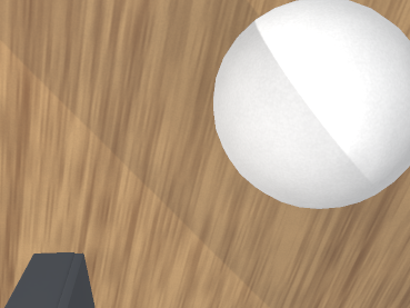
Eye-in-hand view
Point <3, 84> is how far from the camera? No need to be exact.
18cm

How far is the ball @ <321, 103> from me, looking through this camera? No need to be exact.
11cm

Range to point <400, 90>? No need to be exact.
12cm

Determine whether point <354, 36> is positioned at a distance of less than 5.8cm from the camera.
no

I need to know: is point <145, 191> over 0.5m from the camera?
no

